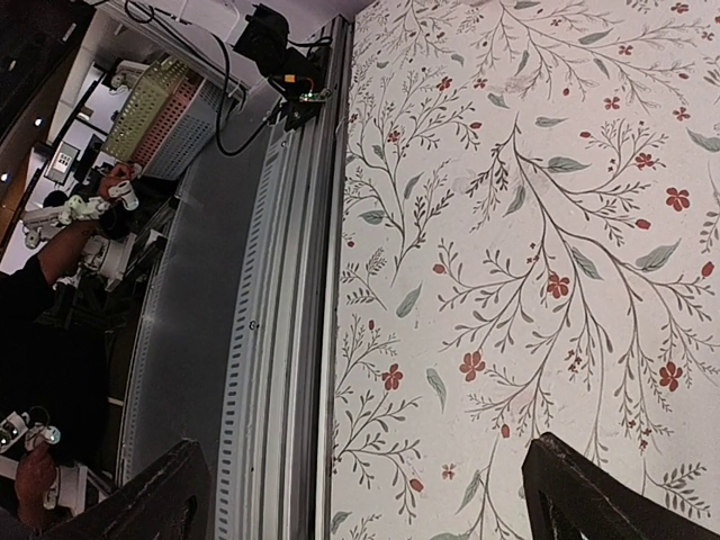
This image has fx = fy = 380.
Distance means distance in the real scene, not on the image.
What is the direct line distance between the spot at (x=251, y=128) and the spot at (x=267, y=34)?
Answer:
23.7 cm
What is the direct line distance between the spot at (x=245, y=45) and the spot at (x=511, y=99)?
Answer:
38.8 cm
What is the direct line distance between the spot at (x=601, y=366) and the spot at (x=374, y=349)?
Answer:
16.7 cm
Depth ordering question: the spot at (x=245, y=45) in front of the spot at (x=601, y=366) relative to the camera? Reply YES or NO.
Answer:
NO
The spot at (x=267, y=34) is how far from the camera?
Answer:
46.1 cm
